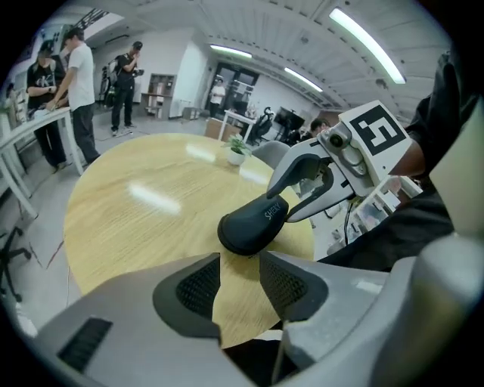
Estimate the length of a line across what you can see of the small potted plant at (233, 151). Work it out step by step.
True span: about 7.5 cm
Opposite edges: (226, 159), (243, 142)
Apparent span = sqrt((243 - 226)^2 + (159 - 142)^2) = 24 px
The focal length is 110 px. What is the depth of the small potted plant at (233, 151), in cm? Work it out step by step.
Depth = focal length * true span / apparent span = 110 * 7.5 / 24 = 34.4 cm
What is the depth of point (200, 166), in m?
0.294
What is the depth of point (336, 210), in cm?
191.7
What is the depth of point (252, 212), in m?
0.162
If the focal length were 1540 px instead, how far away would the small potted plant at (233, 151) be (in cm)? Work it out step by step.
Depth = focal length * true span / apparent span = 1540 * 7.5 / 24 = 481.2 cm
